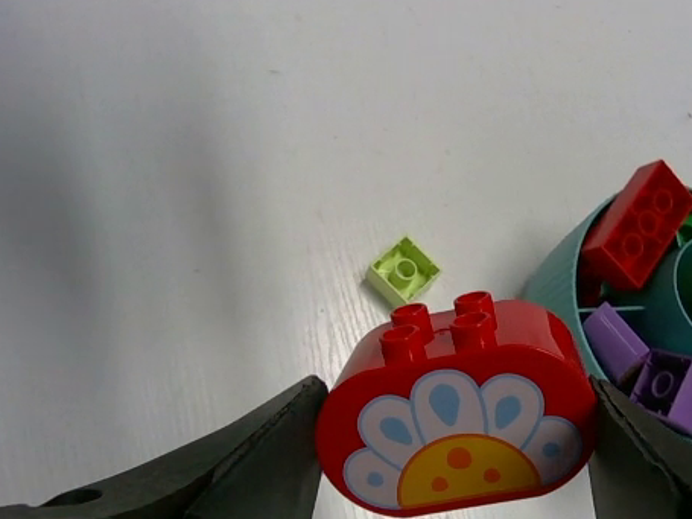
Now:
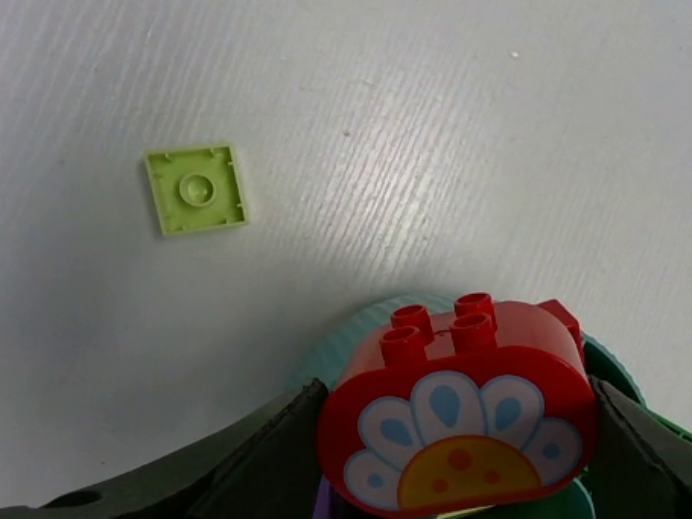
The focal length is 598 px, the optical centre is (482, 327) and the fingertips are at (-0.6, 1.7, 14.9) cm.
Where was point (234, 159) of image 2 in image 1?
[418, 242]
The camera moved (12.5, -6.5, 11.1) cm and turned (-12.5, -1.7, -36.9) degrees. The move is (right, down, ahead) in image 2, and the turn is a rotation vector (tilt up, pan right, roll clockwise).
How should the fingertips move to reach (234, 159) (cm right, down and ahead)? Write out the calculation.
Same point in image 1: (418, 242)
Lens distortion: small
Without the rotation = (418, 242) rotated by (12.5, 1.7, 36.9) degrees = (541, 94)
Shift in x = 541 - 234 = 307 px
Pixels from centre = 541 - 482 = 59 px
Depth = (focal length * move right - pixels from centre * move ahead) / shift = (598 * 12.5 - 59 * 11.1) / 307 = (7475 - 654.9) / 307 = 6820.1 / 307 = 22.2 cm
Right of the camera = (x - centre x) * depth / focal length = (234 - 482) * 22.2 / 598 = -9.2 cm
Down from the camera = (y - centre y) * depth / focal length = (159 - 327) * 22.2 / 598 = -6.2 cm
From the fingertips = (right, down, depth) - fingertips = (-9.2, -6.2, 22.2) - (-0.6, 1.7, 14.9) = (-8.6, -7.9, 7.3) cm
Is that point where the fingertips would close? no
